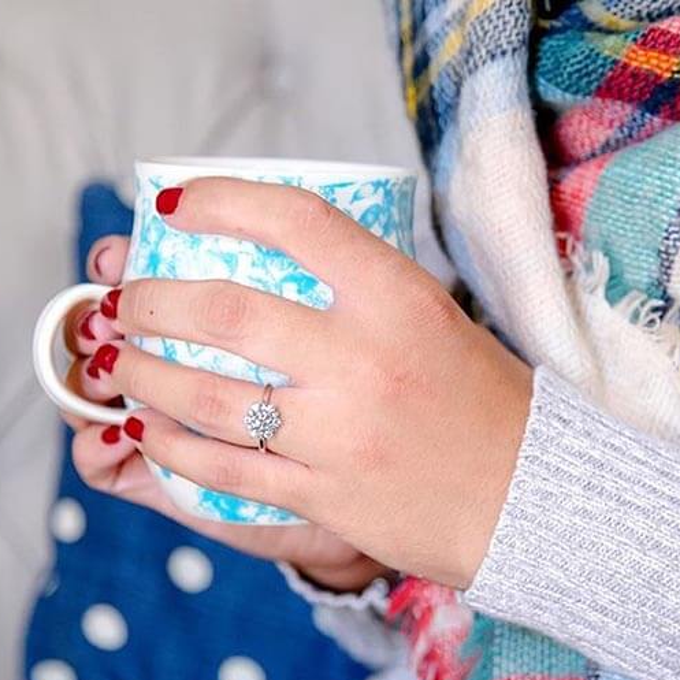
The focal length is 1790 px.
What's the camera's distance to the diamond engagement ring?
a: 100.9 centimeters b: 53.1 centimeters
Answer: b: 53.1 centimeters
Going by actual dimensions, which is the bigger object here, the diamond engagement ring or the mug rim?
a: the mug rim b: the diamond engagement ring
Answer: a: the mug rim
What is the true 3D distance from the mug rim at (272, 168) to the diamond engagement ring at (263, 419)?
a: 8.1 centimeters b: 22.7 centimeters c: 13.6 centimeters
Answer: a: 8.1 centimeters
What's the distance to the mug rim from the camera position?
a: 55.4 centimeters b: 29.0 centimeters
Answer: a: 55.4 centimeters
